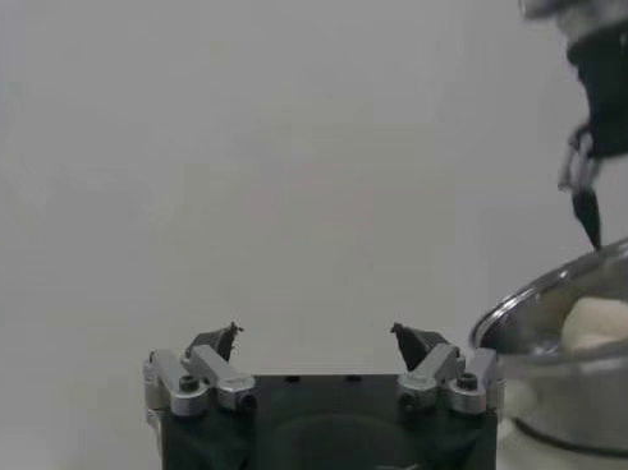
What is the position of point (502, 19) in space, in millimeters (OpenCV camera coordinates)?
(280, -321, 638)

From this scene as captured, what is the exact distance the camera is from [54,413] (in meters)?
0.648

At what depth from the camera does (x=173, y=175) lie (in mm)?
650

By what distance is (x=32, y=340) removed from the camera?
653mm

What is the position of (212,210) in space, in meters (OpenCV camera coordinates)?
(-0.157, -0.038, 0.646)

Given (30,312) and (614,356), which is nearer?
(614,356)

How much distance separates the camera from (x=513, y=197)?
0.627m

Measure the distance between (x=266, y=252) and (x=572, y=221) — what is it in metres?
0.449

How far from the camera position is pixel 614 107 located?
370 mm

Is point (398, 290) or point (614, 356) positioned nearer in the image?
point (614, 356)

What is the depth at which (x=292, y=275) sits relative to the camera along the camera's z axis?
0.639 meters

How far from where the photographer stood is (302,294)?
25.11 inches

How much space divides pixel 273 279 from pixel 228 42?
0.374 meters

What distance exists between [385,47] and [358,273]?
0.345m

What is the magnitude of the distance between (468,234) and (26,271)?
69.7cm

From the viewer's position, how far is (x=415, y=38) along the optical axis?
64.1 centimetres

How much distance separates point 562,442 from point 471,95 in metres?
0.493

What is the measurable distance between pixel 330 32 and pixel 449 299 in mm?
442

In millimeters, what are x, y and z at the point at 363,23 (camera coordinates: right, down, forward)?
(75, -323, 646)

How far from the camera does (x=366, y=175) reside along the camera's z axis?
0.637 m
